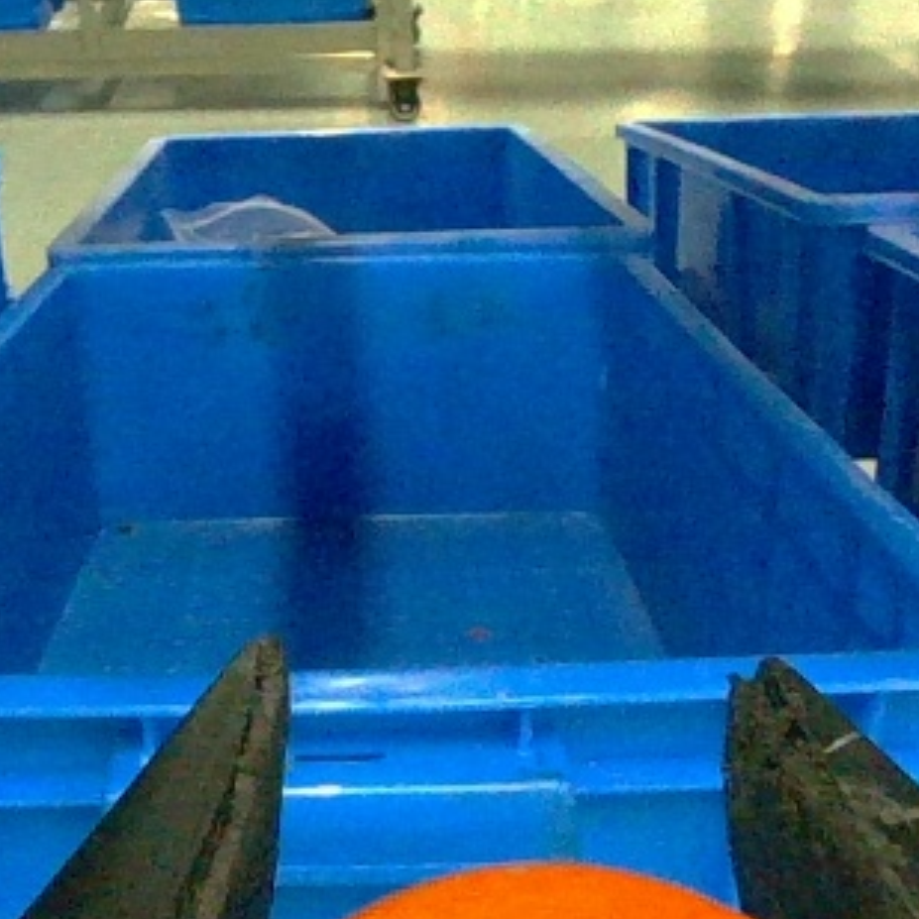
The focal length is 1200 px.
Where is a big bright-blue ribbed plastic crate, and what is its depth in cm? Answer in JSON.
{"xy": [402, 191], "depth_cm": 111.2}
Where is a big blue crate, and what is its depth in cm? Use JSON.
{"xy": [521, 513], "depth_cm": 71.4}
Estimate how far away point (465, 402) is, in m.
0.696
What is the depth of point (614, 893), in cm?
7.0
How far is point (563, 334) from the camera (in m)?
0.683
